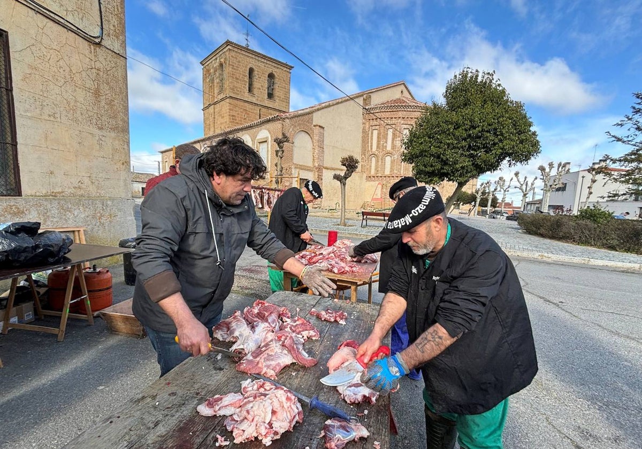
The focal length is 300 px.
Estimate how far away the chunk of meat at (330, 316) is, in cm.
254.5
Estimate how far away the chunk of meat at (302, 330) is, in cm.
226.0
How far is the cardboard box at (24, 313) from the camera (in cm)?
395.5
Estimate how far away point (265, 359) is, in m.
1.790
